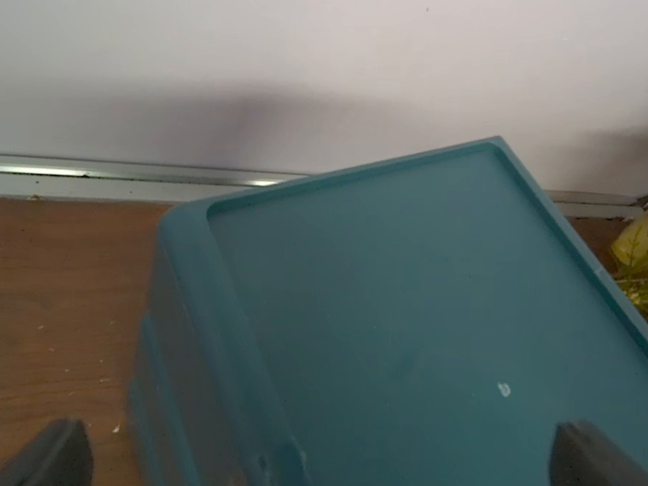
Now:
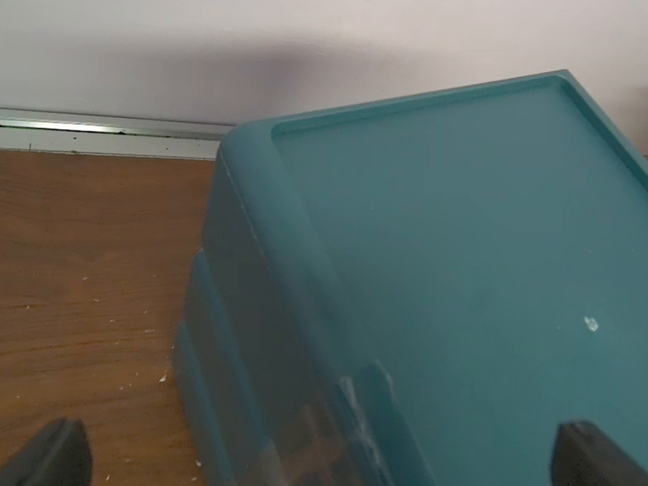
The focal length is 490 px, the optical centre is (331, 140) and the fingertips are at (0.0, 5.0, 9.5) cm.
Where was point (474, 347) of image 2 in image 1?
[388, 418]
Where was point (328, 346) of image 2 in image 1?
[247, 424]
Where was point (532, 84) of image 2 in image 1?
[466, 151]
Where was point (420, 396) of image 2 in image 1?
[332, 470]
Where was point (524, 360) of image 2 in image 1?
[434, 428]
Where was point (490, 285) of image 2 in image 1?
[409, 355]
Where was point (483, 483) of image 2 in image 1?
out of view
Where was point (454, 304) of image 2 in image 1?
[373, 376]
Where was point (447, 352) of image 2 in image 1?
[362, 425]
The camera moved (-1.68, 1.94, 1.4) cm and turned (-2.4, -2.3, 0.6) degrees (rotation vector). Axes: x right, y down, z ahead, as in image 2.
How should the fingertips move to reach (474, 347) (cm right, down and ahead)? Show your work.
Match in image 1: (388, 418)
Lens distortion: small
With the camera's turn undone = (388, 418) rotated by (2.4, 2.3, -0.6) degrees = (409, 392)
Parallax in x = 409 - 474 = -65 px
Pixels from centre = 409 - 331 = 78 px
Depth = (focal length * move right - pixels from centre * move ahead) / parallax = (490 * (-1.68) - 78 * 1.4) / (-65) = (-823.2 - 109.2) / (-65) = -932.4 / (-65) = 14.3 cm
Right of the camera ≈ 4.2 cm
Down from the camera ≈ 5.6 cm
From the fingertips = (right, down, depth) - fingertips = (4.2, 5.6, 14.3) - (0.0, 5.0, 9.5) = (4.2, 0.6, 4.8) cm
Between the fingers? no
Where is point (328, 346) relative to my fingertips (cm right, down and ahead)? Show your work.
Match in image 1: (247, 424)
Lens distortion: small
With the camera's turn undone = (247, 424) rotated by (2.4, 2.3, -0.6) degrees = (272, 396)
Parallax in x = 272 - 328 = -56 px
Pixels from centre = 272 - 331 = -59 px
Depth = (focal length * move right - pixels from centre * move ahead) / parallax = (490 * (-1.68) - (-59) * 1.4) / (-56) = (-823.2 - (-82.6)) / (-56) = -740.6 / (-56) = 13.2 cm
Right of the camera ≈ -0.1 cm
Down from the camera ≈ 5.2 cm
From the fingertips = (right, down, depth) - fingertips = (-0.1, 5.2, 13.2) - (0.0, 5.0, 9.5) = (-0.1, 0.2, 3.7) cm
Between the fingers? no
